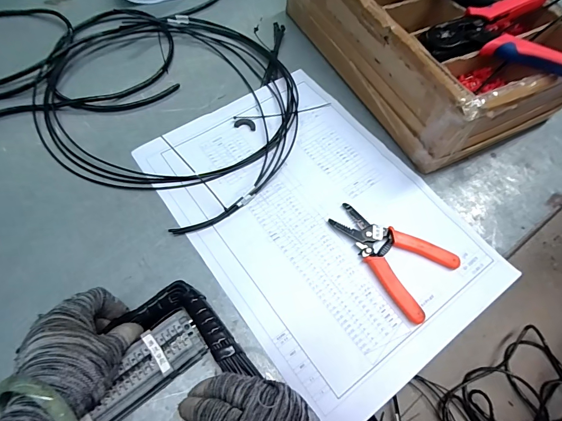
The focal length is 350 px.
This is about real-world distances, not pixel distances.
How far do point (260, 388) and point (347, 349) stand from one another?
0.403 ft

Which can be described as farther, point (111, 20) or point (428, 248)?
point (111, 20)

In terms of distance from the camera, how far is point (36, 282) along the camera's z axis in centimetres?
36.9

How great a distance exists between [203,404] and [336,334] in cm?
16.3

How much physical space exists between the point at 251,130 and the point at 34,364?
1.207ft

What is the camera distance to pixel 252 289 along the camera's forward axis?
386 mm

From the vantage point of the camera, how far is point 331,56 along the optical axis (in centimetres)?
56.7

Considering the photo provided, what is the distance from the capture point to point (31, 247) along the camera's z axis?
1.283 feet

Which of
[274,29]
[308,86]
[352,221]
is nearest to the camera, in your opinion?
[352,221]

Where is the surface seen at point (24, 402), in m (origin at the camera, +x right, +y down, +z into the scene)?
(-0.178, 0.134, 0.230)

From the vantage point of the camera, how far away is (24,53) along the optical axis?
551 mm

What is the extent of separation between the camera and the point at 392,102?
0.484m

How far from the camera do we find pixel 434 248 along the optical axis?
1.371ft

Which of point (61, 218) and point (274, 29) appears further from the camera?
point (274, 29)

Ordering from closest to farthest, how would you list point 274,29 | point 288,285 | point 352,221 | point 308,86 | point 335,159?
point 288,285 → point 352,221 → point 335,159 → point 308,86 → point 274,29

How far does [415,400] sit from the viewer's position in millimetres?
740

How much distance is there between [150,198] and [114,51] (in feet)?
0.972

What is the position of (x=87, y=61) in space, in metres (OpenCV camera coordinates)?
(-0.306, -0.236, 0.542)

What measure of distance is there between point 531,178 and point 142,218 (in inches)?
20.60

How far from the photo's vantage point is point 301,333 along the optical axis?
1.211ft

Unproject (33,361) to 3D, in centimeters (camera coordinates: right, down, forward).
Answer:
(-18.8, 11.5, 25.3)

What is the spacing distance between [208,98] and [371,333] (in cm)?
39.8

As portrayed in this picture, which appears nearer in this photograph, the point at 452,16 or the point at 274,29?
the point at 452,16
